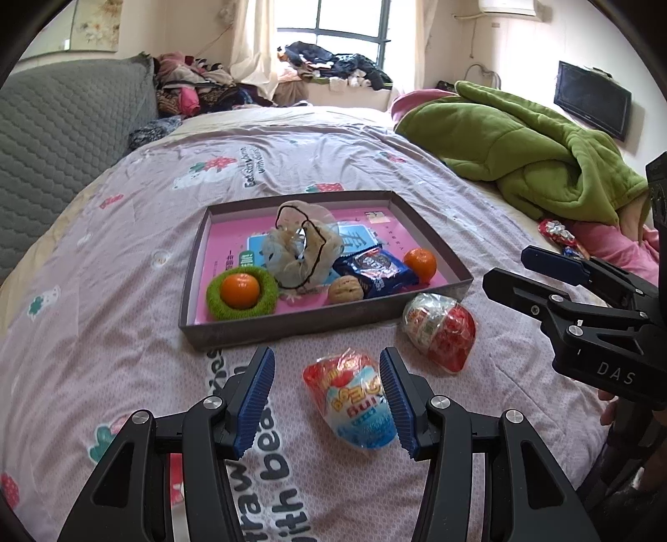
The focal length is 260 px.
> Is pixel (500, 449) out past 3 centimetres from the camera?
Yep.
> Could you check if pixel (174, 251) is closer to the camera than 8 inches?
Nope.
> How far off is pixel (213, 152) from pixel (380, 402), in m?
Approx. 0.707 metres.
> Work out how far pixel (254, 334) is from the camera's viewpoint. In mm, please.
Approx. 215 millimetres.
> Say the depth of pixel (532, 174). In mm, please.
Approx. 466 millimetres.
